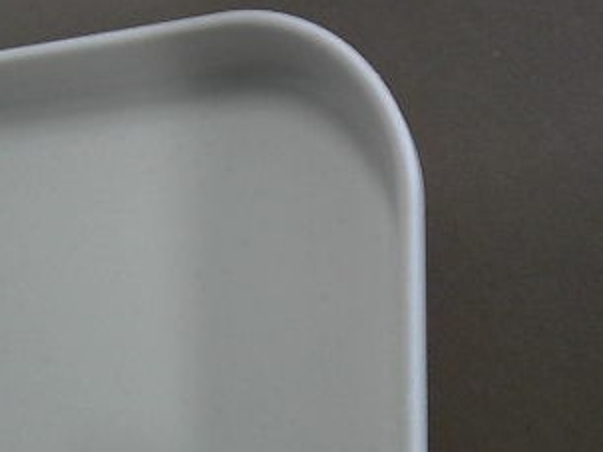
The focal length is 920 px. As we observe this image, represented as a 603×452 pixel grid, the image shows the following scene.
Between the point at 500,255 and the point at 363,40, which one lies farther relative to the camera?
the point at 363,40

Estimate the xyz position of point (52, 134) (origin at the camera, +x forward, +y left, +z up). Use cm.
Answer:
(20.4, 5.4, 2.0)

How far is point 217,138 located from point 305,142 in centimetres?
1.9

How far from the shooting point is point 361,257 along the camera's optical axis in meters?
0.177

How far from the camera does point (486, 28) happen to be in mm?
203

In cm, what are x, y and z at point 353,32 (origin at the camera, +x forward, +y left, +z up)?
(21.5, -1.2, 4.4)

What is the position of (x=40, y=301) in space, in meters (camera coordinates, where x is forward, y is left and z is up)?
(0.199, 0.056, -0.016)

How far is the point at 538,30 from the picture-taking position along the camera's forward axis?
0.198 metres

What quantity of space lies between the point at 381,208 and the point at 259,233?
0.025m

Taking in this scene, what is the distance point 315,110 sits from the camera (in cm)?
18.5

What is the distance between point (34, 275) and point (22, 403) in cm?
2.7

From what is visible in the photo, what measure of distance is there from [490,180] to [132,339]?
0.083 metres

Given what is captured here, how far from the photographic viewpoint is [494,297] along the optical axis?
7.59 inches

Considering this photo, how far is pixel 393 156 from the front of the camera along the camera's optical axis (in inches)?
6.82

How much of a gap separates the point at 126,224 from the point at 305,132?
0.042 metres

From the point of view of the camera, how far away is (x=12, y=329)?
201 mm

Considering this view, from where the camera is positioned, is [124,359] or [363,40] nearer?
[124,359]

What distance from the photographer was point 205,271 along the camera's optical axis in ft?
0.611

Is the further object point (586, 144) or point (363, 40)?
point (363, 40)

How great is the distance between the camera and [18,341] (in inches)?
7.87

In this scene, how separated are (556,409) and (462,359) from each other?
0.071 feet
